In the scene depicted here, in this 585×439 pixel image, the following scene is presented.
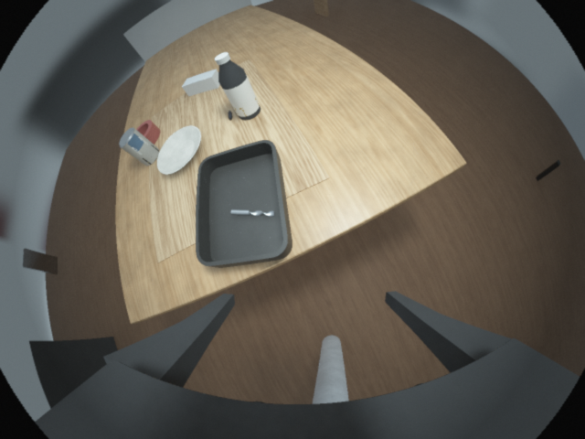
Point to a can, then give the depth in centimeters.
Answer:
(139, 146), 42.4 centimeters

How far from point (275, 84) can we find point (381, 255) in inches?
33.65

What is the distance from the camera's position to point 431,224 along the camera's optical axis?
0.907 m

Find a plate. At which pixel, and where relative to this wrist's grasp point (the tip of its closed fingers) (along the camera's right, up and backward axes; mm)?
(178,149), offset (-327, 242, -368)

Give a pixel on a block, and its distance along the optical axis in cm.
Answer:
(201, 82), 51.1 cm

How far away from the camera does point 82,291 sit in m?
1.253

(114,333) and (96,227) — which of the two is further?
(96,227)

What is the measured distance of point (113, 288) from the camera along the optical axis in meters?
1.166

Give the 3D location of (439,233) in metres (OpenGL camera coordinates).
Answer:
(0.777, -0.075, -0.885)

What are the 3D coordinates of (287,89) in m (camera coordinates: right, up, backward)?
(-0.014, 0.356, -0.480)

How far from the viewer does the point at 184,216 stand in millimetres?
418

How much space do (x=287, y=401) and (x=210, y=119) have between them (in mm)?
1295

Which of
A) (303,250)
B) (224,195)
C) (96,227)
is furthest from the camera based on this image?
(96,227)

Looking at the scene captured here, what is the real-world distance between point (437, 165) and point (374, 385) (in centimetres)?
103.0

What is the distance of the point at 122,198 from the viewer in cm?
49.8

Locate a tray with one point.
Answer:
[241,190]

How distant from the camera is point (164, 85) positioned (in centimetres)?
66.6

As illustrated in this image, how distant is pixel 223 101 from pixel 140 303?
1.966 ft

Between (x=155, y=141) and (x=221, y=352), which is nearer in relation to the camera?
(x=155, y=141)

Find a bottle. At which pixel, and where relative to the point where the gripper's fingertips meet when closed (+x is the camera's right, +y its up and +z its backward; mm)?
[237, 88], offset (-130, 330, -250)

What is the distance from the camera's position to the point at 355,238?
969mm

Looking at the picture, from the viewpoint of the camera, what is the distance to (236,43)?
65.4 centimetres
